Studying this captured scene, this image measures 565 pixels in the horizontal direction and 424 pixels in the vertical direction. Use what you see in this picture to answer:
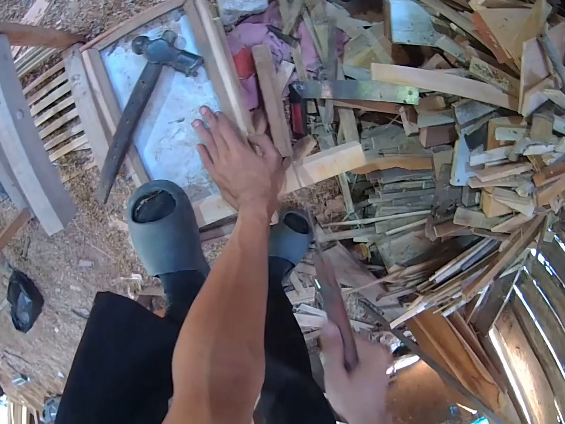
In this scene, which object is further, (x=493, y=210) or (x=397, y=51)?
(x=397, y=51)

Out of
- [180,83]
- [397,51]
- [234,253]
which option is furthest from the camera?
[397,51]

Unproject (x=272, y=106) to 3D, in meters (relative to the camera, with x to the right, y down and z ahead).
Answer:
(-0.020, -0.228, 0.606)

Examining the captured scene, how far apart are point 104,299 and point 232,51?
20.98 inches

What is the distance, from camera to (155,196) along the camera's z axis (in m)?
0.38

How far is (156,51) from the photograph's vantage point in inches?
12.95

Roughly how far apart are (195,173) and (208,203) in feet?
0.20

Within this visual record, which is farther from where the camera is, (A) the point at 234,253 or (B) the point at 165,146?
(B) the point at 165,146

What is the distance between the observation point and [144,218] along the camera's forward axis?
15.19 inches

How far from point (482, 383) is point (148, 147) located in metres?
1.19

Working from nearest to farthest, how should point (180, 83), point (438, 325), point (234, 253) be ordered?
1. point (234, 253)
2. point (180, 83)
3. point (438, 325)

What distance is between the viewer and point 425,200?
66.4cm

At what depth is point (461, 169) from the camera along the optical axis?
1.530 feet

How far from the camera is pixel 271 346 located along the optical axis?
0.62m

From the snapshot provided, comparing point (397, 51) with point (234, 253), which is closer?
point (234, 253)

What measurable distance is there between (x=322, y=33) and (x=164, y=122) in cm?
37.1

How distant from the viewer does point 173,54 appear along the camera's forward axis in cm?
33.5

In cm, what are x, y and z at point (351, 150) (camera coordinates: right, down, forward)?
(9.8, -8.9, 40.9)

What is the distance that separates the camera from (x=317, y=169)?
41.7 centimetres

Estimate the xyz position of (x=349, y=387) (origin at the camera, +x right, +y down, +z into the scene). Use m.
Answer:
(0.064, 0.163, 0.236)

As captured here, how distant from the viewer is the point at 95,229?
70.3cm

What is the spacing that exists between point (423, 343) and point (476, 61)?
969mm

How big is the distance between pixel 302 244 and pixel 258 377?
0.59 meters
